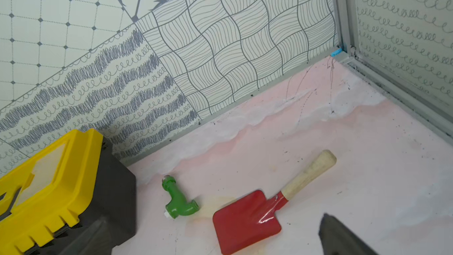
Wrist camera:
Which side of the jaws is the red spade on in the picture, left or right?
=> right
From the wooden handle, is the gripper toward the right or left edge of the image?
=> left
Would the gripper's fingertips be short of the wooden handle after a 0.099 meters push forward? Answer yes or no.
=> yes
